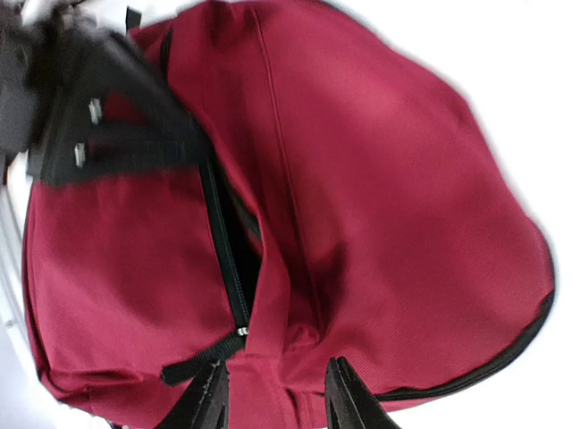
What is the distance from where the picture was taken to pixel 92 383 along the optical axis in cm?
17.9

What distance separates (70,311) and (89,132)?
4.22 inches

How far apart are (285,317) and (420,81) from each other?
154 millimetres

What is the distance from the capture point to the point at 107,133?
11.4 cm

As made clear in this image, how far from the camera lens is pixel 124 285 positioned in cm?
14.3

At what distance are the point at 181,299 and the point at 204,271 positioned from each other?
0.74 inches

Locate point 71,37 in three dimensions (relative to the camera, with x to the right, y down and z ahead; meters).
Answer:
(-0.071, -0.060, 0.076)

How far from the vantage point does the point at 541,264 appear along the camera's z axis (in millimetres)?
134

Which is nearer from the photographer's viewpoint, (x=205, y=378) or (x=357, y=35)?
(x=205, y=378)

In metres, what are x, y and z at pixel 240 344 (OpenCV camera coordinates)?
(-0.019, 0.062, 0.138)

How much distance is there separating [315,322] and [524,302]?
0.126 metres

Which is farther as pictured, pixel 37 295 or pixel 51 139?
pixel 37 295

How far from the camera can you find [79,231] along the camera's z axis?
0.468 ft

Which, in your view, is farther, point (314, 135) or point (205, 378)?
point (314, 135)

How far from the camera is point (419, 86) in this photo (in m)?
0.160

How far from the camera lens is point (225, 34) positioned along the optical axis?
0.180 m

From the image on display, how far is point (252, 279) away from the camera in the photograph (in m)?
0.150

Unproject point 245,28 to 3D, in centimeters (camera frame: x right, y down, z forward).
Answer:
(-2.3, -12.7, 18.2)

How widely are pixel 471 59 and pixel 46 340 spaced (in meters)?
0.330

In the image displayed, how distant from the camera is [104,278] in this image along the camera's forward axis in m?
0.141

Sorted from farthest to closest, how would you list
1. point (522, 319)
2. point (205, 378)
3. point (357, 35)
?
point (357, 35)
point (522, 319)
point (205, 378)

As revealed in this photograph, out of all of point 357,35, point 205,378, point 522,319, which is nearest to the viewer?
point 205,378

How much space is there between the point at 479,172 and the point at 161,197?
0.180 m
